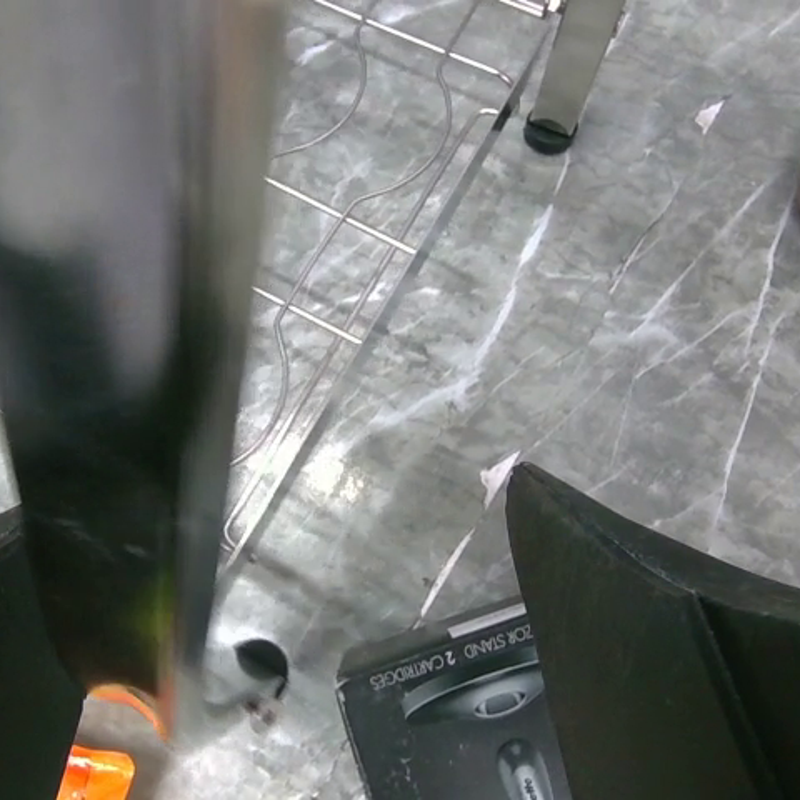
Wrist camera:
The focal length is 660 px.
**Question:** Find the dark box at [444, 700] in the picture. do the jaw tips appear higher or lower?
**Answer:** higher

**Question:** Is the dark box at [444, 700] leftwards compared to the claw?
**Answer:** no

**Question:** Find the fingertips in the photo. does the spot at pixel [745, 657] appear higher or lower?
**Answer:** lower

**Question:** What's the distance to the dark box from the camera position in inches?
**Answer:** 8.0

